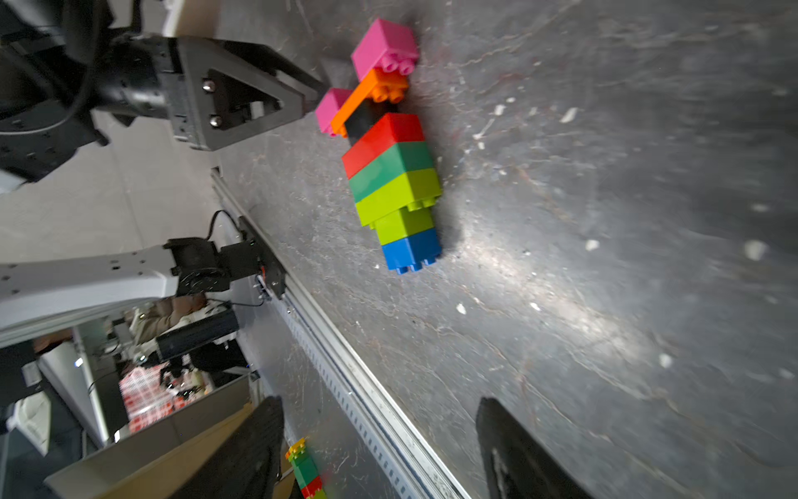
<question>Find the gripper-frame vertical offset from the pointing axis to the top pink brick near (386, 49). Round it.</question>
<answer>The up/down offset of the top pink brick near (386, 49) from the tool axis, in the tool frame, is 12 cm up.</answer>
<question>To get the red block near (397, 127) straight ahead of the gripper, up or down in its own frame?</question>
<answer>For pointing at the red block near (397, 127), the required vertical shift in the tool frame is up.</answer>
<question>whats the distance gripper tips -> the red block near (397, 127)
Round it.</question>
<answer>The red block near (397, 127) is located 16 cm from the end effector's fingertips.</answer>
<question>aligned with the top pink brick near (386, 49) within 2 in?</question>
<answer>No.</answer>
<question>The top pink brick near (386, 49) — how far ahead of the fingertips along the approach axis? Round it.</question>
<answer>Along where the gripper points, the separation between its tips and the top pink brick near (386, 49) is 15 cm.</answer>
